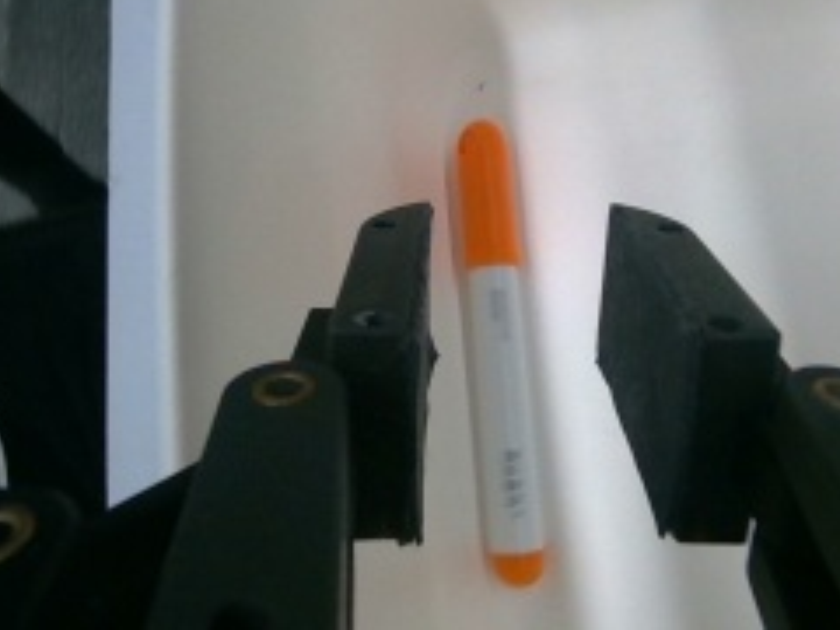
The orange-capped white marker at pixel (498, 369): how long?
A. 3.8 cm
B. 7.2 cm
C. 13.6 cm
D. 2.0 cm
C
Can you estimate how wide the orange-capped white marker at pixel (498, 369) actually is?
1.9 cm
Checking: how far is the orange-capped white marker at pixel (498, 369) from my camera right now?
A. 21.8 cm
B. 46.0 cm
A
